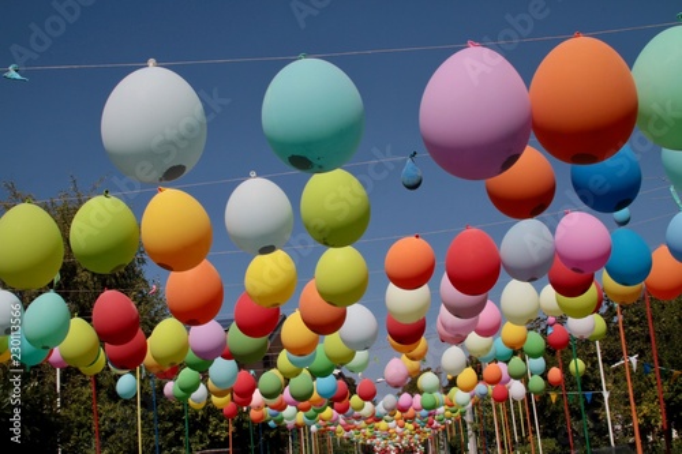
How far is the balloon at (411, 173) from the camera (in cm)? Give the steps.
Opposite edges: (408, 156), (416, 189)
True span ~ 32.6 cm
Span in pixels = sqrt((416 - 408)**2 + (189 - 156)**2) = 34 px
Focal length ~ 750 px
Distance = focal length * true span / span in pixels = 750 * 32.6 / 34 = 719.1 cm
